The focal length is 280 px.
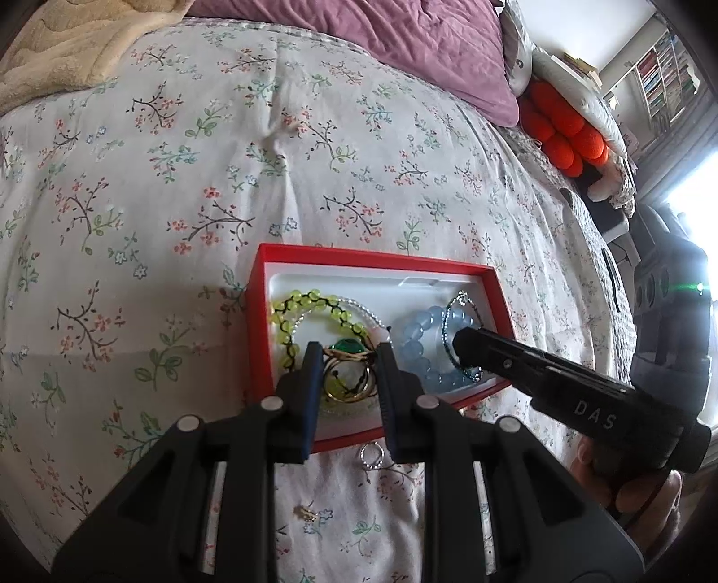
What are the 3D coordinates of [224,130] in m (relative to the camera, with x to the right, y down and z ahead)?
(-0.108, -0.134, 0.199)

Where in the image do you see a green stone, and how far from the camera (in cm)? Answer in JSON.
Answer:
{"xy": [348, 345], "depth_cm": 13.7}

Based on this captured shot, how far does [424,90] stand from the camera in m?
0.344

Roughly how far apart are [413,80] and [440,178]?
0.709 ft

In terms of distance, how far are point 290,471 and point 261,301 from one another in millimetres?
101

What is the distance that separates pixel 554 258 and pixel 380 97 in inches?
15.68

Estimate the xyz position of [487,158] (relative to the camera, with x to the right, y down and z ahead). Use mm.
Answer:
(216, -191, 357)

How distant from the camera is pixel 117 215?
0.132 meters

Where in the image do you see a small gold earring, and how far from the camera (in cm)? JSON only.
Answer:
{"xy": [308, 513], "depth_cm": 12.0}

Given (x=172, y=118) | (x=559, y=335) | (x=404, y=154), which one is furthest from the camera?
(x=559, y=335)

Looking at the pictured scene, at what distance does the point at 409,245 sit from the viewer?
0.237 meters

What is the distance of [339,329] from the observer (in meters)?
0.141

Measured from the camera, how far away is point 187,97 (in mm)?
176

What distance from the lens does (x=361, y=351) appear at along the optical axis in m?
0.135

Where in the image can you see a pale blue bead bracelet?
(417,332)

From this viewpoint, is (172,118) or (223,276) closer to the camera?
(223,276)

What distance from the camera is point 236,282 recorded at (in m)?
0.158

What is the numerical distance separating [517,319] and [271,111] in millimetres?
336

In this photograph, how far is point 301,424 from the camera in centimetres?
7.2

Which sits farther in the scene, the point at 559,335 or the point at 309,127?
the point at 559,335

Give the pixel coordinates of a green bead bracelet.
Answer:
(305, 300)

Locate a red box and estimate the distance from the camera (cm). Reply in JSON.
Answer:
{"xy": [359, 259], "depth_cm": 14.8}

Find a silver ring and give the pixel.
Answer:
(372, 457)
